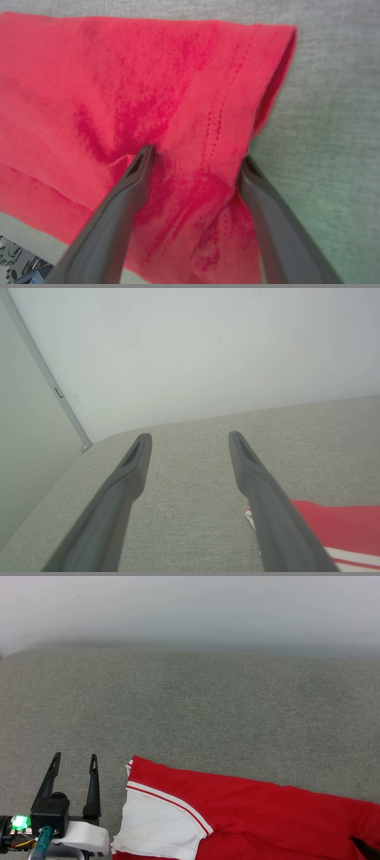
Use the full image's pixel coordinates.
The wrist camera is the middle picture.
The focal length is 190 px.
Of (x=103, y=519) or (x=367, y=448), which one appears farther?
(x=367, y=448)

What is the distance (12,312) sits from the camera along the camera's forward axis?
0.532 metres

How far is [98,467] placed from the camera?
40.7 centimetres

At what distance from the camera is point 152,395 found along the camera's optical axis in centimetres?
65.6

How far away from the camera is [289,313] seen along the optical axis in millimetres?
476

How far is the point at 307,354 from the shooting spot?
522 mm

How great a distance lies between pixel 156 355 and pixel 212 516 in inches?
19.39

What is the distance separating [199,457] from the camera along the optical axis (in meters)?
0.344

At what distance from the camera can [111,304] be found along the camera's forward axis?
52.2 centimetres

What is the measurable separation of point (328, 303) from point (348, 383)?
0.794 feet

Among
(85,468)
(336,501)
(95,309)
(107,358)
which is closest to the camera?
(336,501)

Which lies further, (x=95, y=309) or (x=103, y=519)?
(x=95, y=309)

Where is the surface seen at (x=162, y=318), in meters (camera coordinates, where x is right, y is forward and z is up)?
(-0.075, 0.525, 0.309)

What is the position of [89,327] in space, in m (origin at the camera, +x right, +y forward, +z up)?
(-0.290, 0.560, 0.300)

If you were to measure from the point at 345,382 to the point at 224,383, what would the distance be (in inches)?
14.37

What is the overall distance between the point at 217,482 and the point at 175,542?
96 millimetres

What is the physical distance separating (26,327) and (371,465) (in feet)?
2.915

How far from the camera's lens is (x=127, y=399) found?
67.6cm

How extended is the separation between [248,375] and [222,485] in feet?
1.349

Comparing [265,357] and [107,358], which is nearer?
[265,357]

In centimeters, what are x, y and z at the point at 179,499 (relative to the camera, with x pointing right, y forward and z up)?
(-1.4, 27.4, -9.7)

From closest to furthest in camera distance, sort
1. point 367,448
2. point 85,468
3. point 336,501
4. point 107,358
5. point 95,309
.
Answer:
1. point 336,501
2. point 367,448
3. point 85,468
4. point 95,309
5. point 107,358

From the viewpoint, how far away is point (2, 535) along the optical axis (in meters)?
0.470
